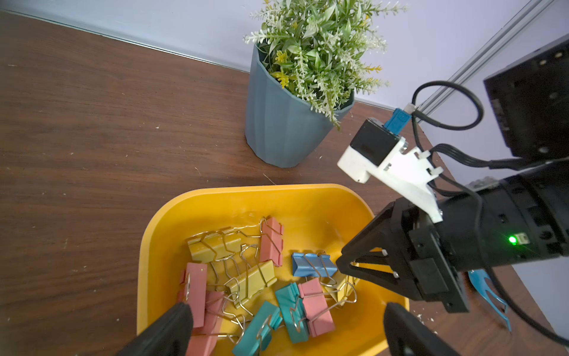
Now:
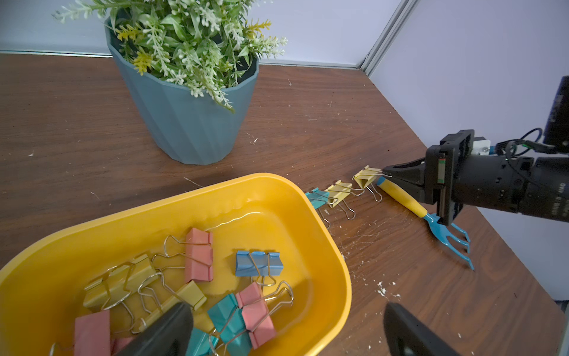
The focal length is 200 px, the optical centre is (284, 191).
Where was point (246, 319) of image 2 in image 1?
[306, 309]
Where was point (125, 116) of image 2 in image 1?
[224, 113]
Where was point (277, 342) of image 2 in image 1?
[329, 337]
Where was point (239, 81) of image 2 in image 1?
[341, 107]
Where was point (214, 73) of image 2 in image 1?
[337, 97]
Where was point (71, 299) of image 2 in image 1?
[177, 248]
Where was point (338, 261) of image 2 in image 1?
hidden
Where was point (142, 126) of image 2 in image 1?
[235, 124]
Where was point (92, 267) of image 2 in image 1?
[196, 226]
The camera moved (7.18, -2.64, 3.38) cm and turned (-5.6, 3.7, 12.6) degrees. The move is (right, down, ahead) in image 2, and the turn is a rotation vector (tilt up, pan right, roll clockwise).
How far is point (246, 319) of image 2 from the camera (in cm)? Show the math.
In image 1: (306, 309)
Lens distortion: small, but non-square pixels can throw off triangulation
Depth by eye ≈ 19.6 cm
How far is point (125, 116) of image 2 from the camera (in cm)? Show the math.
In image 1: (224, 113)
Lens distortion: small
Corrected for the turn = (224, 113) rotated by (5.6, -3.7, -12.6) degrees = (188, 105)
Shift in x = 188 − 125 = 63 px
Pixels from centre = 188 − 284 = -96 px
Depth = (focal length × move right − pixels from centre × move ahead) / shift = (200 × 7.18 − (-96) × 3.38) / 63 = (1436 − (-324.48)) / 63 = 1760.48 / 63 = 27.9 cm
